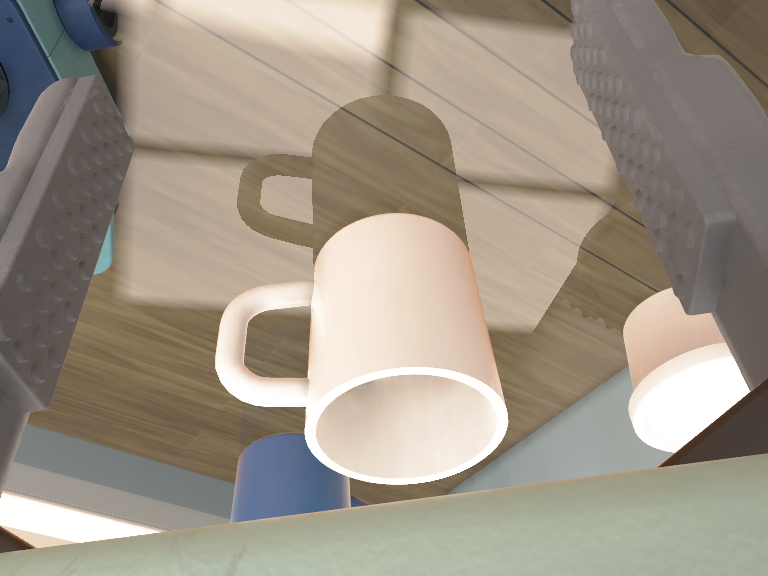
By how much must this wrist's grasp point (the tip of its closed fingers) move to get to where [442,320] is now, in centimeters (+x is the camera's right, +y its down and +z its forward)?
(2.9, 5.0, 13.9)

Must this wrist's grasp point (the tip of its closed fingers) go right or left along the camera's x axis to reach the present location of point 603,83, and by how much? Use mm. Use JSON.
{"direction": "right", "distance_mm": 41}

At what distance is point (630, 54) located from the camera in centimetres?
10.3

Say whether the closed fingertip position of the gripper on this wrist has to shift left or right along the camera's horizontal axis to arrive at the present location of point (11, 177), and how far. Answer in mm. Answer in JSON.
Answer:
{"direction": "left", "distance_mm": 46}

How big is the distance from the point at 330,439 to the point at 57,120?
0.650ft

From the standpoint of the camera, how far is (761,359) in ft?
0.253

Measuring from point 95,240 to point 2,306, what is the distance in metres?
0.028

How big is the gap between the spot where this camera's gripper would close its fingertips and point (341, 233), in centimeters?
18.3

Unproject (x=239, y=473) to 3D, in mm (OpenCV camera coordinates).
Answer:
(-82, 106, 420)

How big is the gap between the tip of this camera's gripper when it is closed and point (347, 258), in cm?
17.0

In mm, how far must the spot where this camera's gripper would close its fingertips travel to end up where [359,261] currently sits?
165

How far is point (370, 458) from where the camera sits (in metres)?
0.302

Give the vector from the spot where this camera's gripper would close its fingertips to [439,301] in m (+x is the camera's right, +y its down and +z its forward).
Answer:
(0.029, 0.043, 0.146)

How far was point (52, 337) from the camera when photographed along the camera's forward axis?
0.099 m

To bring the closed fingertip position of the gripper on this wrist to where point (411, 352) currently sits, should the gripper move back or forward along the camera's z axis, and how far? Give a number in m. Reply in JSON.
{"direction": "forward", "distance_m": 0.124}

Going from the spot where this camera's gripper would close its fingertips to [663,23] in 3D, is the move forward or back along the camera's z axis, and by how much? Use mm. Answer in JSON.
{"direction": "back", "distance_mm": 22}

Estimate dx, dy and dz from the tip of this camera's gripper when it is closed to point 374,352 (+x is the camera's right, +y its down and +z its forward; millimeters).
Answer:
(4, 60, 126)

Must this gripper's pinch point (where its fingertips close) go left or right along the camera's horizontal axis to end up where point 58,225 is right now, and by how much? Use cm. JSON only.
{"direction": "left", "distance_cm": 3.8}

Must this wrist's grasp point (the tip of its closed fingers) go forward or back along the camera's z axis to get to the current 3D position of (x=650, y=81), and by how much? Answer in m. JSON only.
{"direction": "back", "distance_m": 0.032}
